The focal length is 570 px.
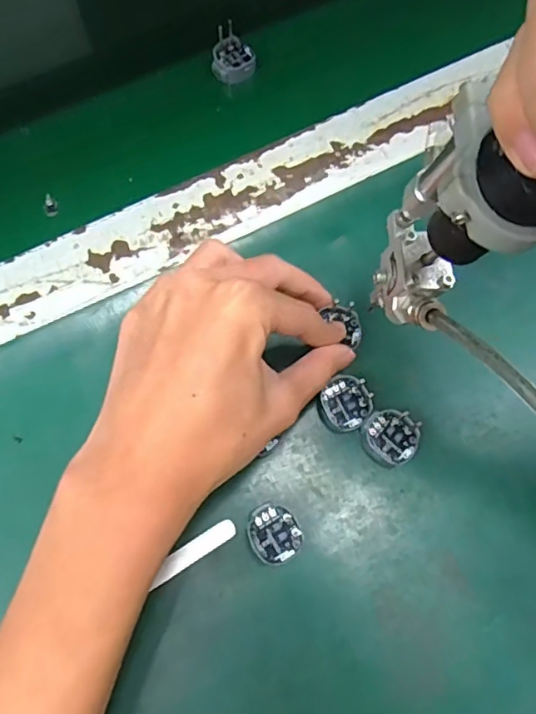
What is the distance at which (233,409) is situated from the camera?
0.231 meters

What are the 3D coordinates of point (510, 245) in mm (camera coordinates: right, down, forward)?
(71, -33, 168)

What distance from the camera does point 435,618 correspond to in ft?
0.902

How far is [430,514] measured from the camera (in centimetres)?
29.2

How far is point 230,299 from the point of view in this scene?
231mm

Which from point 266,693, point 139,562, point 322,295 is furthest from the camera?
point 322,295

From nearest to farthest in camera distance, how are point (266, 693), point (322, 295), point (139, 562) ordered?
1. point (139, 562)
2. point (266, 693)
3. point (322, 295)

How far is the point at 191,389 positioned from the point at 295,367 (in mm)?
61

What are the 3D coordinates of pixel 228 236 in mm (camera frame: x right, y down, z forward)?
(-23, -70, 334)

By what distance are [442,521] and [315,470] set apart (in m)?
0.069

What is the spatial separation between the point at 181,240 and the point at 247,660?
0.224m

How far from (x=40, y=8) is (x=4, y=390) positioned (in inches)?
40.54

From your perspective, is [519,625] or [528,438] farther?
[528,438]

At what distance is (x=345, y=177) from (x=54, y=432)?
0.222 metres

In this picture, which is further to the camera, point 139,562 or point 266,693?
point 266,693

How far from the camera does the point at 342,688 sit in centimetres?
26.5

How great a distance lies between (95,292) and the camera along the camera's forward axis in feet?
1.047

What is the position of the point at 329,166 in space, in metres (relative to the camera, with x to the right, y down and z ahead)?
(0.038, -0.117, 0.352)

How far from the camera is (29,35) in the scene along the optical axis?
107.2 cm

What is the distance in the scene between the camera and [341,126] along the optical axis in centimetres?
36.0

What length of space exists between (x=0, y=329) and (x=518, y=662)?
0.312m

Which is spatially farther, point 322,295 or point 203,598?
point 322,295

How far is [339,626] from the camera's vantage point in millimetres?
274
